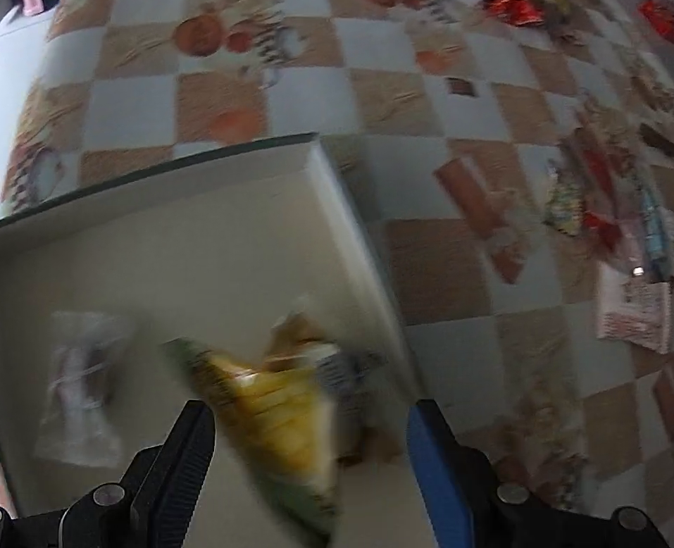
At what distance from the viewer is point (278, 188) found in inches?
9.72

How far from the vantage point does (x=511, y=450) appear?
9.19 inches

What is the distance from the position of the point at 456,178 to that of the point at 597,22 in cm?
41.5

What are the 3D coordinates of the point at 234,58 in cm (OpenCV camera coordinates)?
(-7.4, -16.1, 28.6)

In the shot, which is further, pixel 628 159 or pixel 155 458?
pixel 628 159

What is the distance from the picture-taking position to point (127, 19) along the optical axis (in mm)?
282

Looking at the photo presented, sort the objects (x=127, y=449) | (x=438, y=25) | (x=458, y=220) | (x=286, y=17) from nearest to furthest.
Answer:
1. (x=127, y=449)
2. (x=458, y=220)
3. (x=286, y=17)
4. (x=438, y=25)

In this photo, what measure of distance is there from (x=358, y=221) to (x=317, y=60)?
15.7 cm

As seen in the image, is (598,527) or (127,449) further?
(127,449)

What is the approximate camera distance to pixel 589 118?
0.35 metres

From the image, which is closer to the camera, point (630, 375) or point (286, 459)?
point (286, 459)

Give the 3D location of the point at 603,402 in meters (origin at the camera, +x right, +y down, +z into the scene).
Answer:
(0.192, 0.088, 0.257)

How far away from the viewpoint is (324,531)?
148 millimetres

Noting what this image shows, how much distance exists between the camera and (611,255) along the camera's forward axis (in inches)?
11.76

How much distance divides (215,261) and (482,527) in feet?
0.63

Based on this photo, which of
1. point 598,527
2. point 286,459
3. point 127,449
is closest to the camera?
point 598,527

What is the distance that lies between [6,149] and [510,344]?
3.676 ft

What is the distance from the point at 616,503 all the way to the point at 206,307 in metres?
0.31

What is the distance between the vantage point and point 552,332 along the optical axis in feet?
0.87

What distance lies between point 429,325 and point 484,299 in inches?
1.72

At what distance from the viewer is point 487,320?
0.26m

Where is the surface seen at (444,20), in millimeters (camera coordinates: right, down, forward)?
(103, -239, 350)

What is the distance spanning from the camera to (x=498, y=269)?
0.887 feet
